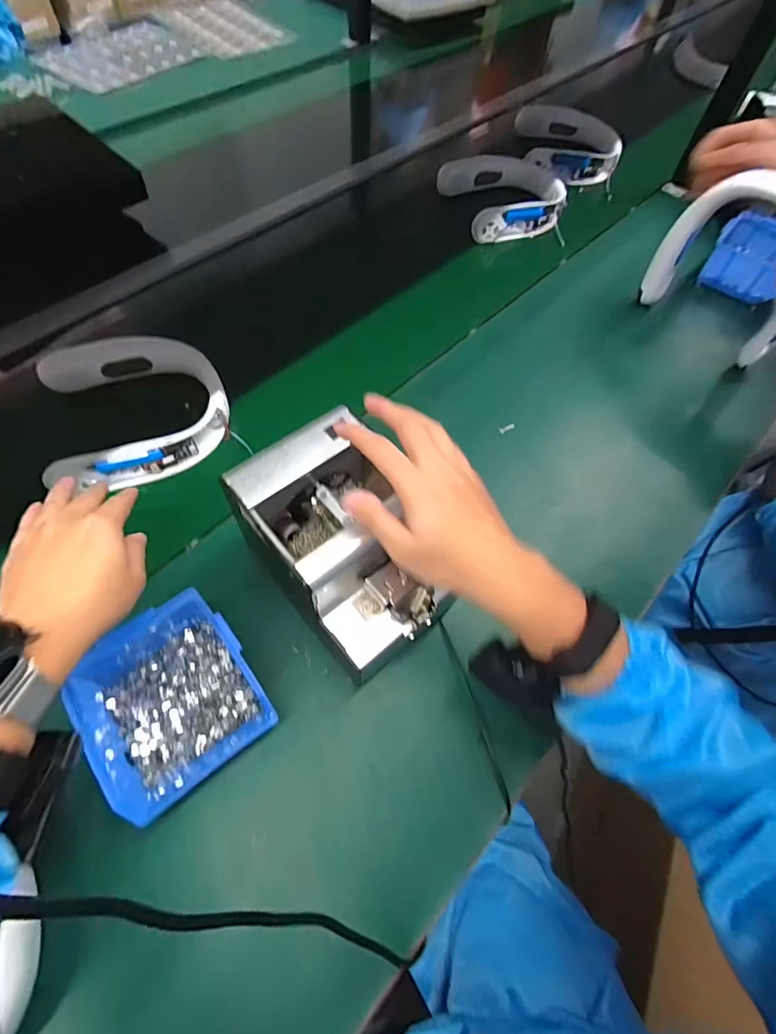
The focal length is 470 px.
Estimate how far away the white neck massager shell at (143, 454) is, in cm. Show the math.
Endpoints: (40, 382), (222, 382)
Physical size ≈ 21.9 cm
Apparent size = 222 − 40 = 182 px
Depth = focal length × physical size / apparent size = 470 × 21.9 / 182 = 56.6 cm
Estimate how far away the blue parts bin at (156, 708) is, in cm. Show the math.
Endpoints: (85, 759), (240, 643)
Physical size ≈ 16.4 cm
Apparent size = √((240 − 85)² + (759 − 643)²) = 194 px
Depth = focal length × physical size / apparent size = 470 × 16.4 / 194 = 39.7 cm
